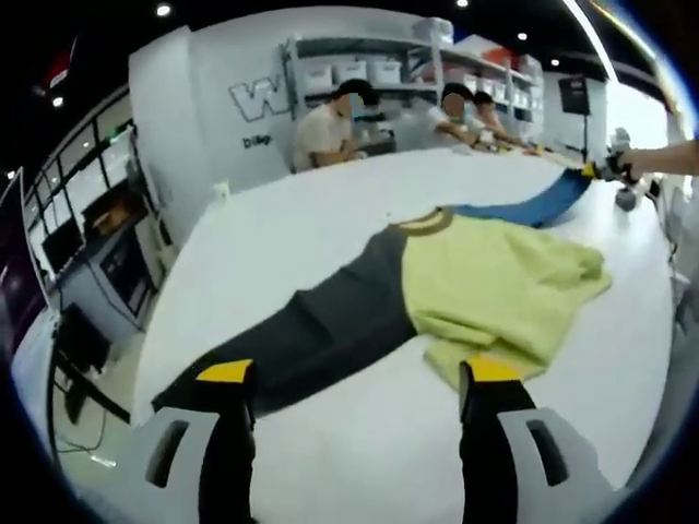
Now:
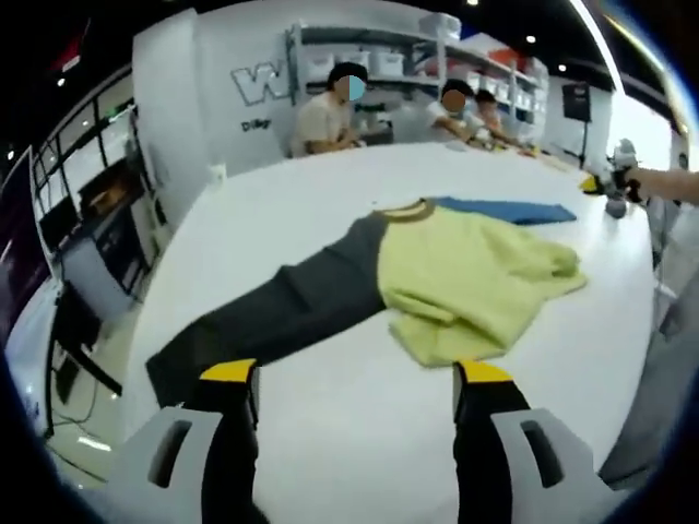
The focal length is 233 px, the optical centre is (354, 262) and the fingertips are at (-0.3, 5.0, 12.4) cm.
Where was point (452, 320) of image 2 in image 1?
[492, 342]
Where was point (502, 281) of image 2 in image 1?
[533, 291]
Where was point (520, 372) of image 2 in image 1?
[560, 388]
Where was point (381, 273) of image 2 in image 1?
[407, 294]
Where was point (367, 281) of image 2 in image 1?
[392, 303]
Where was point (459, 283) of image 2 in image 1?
[491, 298]
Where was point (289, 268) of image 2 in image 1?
[304, 292]
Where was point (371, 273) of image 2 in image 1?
[397, 295]
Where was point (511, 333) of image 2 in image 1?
[550, 348]
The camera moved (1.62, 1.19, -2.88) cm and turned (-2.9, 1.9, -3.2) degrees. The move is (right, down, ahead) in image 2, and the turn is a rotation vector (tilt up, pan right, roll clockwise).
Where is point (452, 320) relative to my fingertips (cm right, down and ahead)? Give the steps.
Match in image 1: (492, 342)
Lens distortion: too large to triangulate
Estimated depth: about 23.1 cm
Right of the camera: about 10.6 cm
Down from the camera: about 6.3 cm
Offset = (right, down, depth) - fingertips = (10.6, 6.3, 23.1) - (-0.3, 5.0, 12.4) = (10.9, 1.3, 10.7) cm
Between the fingers? no
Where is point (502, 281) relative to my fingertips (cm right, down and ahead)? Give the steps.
Match in image 1: (533, 291)
Lens distortion: too large to triangulate
Estimated depth: about 26.8 cm
Right of the camera: about 20.0 cm
Down from the camera: about 2.5 cm
Offset = (right, down, depth) - fingertips = (20.0, 2.5, 26.8) - (-0.3, 5.0, 12.4) = (20.3, -2.5, 14.4) cm
Between the fingers? no
